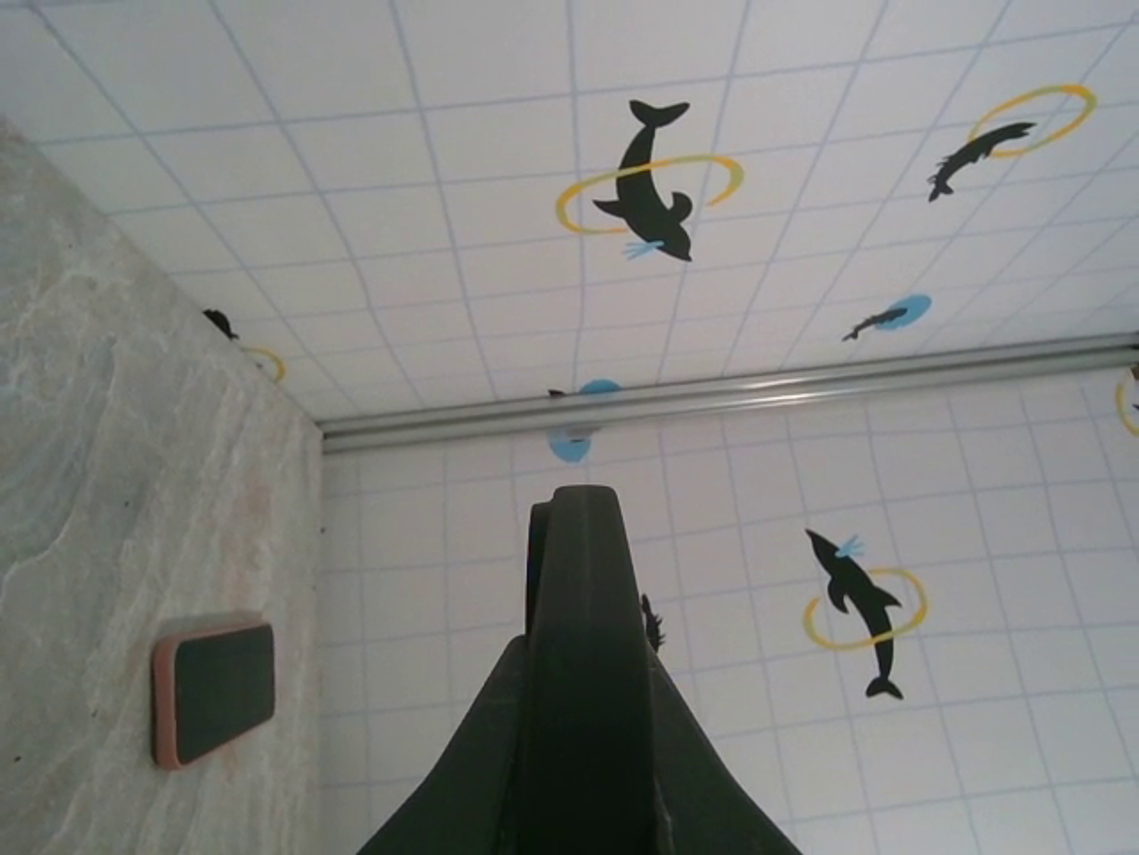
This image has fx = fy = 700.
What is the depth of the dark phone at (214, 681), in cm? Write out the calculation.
Physical span ≈ 7.2 cm
Edges: (214, 629), (214, 749)
Span in the image = 749 − 629 = 120 px
Distance = focal length × physical span ÷ span in the image = 700 × 7.2 ÷ 120 = 42.0 cm
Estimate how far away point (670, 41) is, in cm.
36.4
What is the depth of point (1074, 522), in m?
0.77
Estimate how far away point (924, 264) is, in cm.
61.1
